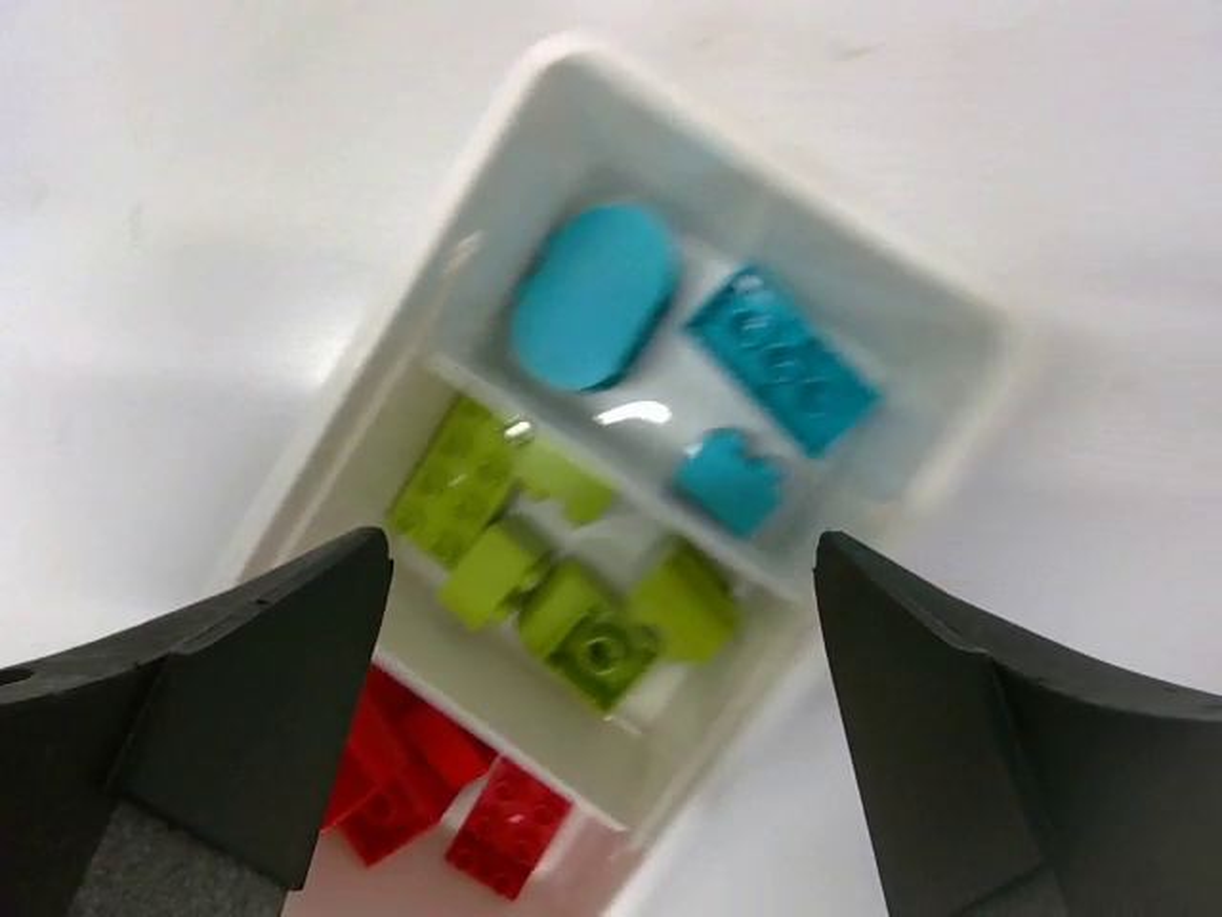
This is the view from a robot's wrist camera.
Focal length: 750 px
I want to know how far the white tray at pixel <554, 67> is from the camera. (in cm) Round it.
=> 18 cm
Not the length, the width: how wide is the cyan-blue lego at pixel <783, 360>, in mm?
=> 29 mm
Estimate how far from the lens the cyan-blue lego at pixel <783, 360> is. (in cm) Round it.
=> 25 cm
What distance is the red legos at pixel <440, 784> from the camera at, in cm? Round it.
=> 26 cm
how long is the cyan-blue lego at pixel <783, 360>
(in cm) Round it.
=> 6 cm
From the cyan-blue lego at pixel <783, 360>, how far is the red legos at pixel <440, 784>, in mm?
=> 187 mm
